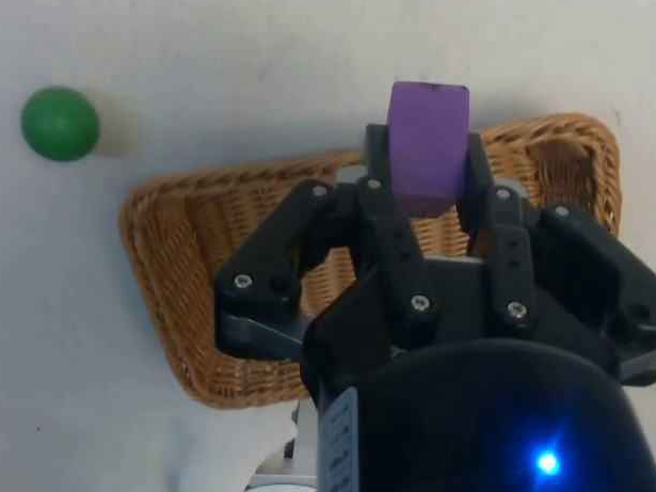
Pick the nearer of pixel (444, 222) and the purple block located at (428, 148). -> The purple block located at (428, 148)
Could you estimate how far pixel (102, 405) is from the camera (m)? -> 0.560 metres
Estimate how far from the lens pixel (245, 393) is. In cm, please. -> 47.2 centimetres
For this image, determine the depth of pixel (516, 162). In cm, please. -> 43.2 centimetres
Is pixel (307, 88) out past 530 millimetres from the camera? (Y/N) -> N
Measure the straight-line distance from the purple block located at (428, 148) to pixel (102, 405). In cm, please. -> 45.2 centimetres
